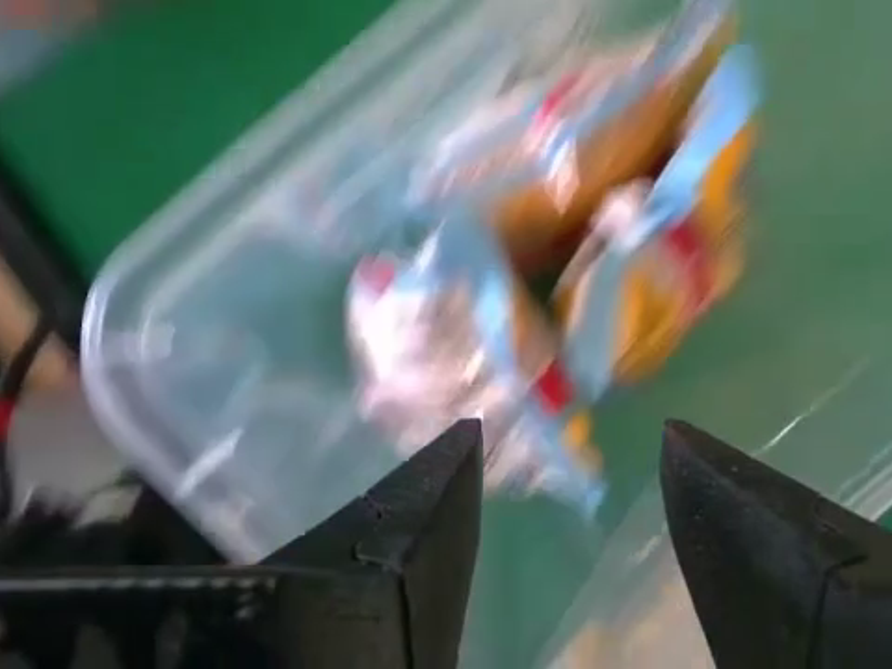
1. The packet seen at <655, 266> — how far ahead of the fingertips along the approach axis? I need it in centimetres.
around 9.6 cm
2. Estimate how far the packet seen at <655, 266> sits to the left or right of the gripper tips. I need it in centimetres.
3.4 cm right
